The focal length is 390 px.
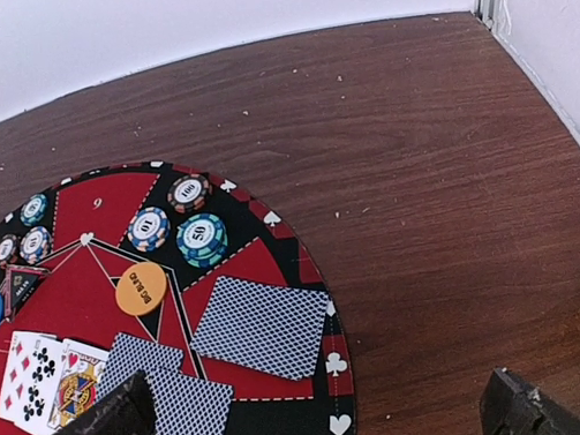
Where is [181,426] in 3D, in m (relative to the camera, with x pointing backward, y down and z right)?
(-0.236, 0.143, -0.075)

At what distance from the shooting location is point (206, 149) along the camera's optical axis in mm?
393

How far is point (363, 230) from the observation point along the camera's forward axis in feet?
0.992

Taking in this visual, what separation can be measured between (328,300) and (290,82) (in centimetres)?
27.0

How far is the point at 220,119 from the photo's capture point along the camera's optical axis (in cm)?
41.8

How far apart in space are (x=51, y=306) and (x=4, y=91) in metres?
0.484

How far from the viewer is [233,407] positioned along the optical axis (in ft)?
0.787

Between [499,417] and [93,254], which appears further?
[93,254]

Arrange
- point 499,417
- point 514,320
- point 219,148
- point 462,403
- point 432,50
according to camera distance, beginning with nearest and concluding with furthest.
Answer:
point 499,417 → point 462,403 → point 514,320 → point 219,148 → point 432,50

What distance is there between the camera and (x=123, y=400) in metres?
0.082

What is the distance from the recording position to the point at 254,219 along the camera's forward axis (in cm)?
32.6

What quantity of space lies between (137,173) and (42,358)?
20.8 cm

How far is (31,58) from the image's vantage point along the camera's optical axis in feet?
1.679

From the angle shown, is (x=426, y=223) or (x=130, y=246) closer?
(x=426, y=223)

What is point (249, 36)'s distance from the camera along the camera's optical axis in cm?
52.9

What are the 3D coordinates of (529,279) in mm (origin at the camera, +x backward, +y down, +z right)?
(-247, 48, 174)

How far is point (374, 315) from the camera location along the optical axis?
0.261 metres

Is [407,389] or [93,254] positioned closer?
[407,389]

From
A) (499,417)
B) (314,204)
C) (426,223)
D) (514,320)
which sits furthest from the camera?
(314,204)

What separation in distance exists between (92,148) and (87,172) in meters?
0.046

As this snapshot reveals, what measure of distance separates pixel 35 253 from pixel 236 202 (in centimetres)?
22.1

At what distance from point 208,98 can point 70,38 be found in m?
0.282

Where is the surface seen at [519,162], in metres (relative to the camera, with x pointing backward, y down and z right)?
(-0.308, -0.048, 0.206)
